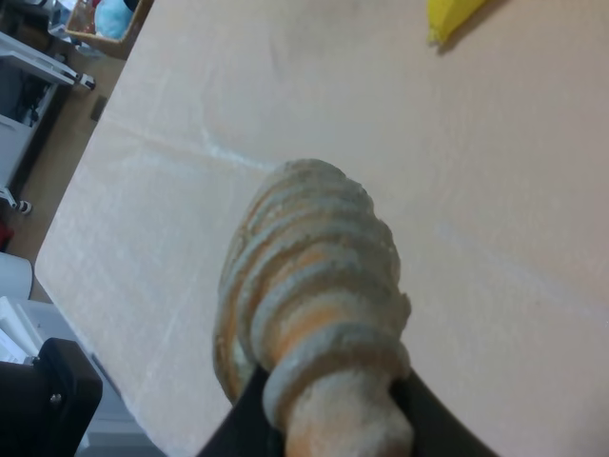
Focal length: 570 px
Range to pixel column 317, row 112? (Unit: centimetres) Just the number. 44.9
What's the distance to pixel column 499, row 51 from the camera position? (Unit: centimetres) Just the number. 35.6
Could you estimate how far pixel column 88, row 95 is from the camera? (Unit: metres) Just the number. 2.924
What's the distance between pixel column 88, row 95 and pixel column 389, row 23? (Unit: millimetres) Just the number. 2802
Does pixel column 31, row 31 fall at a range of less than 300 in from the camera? Yes.
